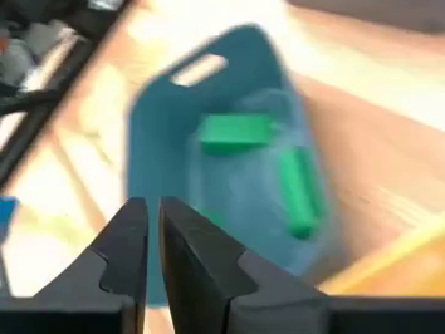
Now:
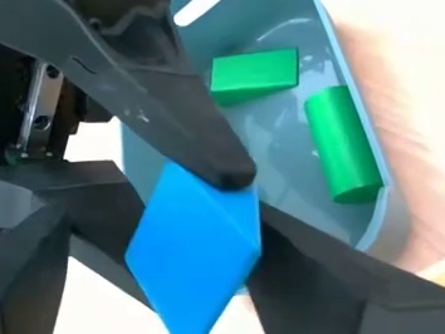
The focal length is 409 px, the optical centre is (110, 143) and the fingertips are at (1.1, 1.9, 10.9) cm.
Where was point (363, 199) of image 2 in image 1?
[311, 235]
